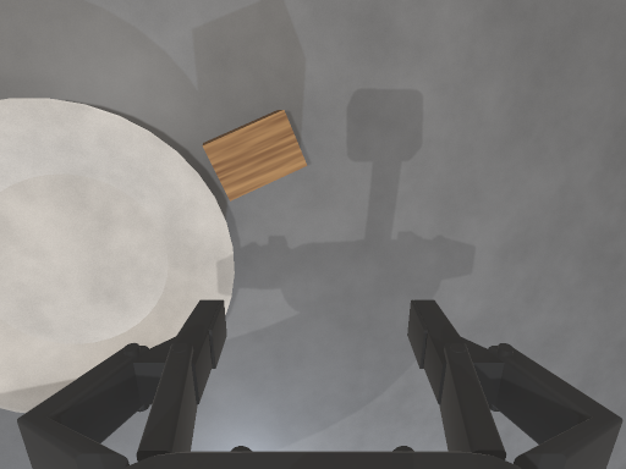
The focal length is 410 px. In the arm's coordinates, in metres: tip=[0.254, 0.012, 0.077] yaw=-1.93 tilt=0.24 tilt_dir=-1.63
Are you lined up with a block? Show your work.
Block: at (254, 154)
Where the gripper would land: (267, 218)
Offset right in the picture ≈ -0.010 m
Offset up in the picture ≈ 0.052 m
Picture right, in the arm's axes = (cos(yaw), sin(yaw)) = (cos(-1.93), sin(-1.93)) = (-0.352, -0.936)
Picture up, in the arm's axes = (-sin(yaw), cos(yaw)) = (0.936, -0.352)
Move = offset right × picture right + offset up × picture up = -0.010 × (-0.352, -0.936) + 0.052 × (0.936, -0.352) = (0.052, -0.009) m
New position = tip + move = (0.254, 0.012) + (0.052, -0.009) = (0.306, 0.003) m
Length of the move = √(0.052² + (-0.009)²) = 0.053 m
Lined up (within 0.02 m)? 0.053 ≥ 0.02, so no
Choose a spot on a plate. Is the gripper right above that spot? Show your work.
Plate: at (95, 243)
Where the gripper would land: (267, 218)
Offset right in the picture ≈ -0.121 m
Offset up in the picture ≈ -0.009 m
Picture right, in the arm's axes = (cos(yaw), sin(yaw)) = (cos(-1.93), sin(-1.93)) = (-0.352, -0.936)
Picture up, in the arm's axes = (-sin(yaw), cos(yaw)) = (0.936, -0.352)
Move = offset right × picture right + offset up × picture up = -0.121 × (-0.352, -0.936) + (-0.009) × (0.936, -0.352) = (0.034, 0.116) m
New position = tip + move = (0.254, 0.012) + (0.034, 0.116) = (0.288, 0.128) m
Length of the move = √(0.034² + 0.116²) = 0.121 m
Lined up (within 0.02 m)? 0.121 ≥ 0.02, so no
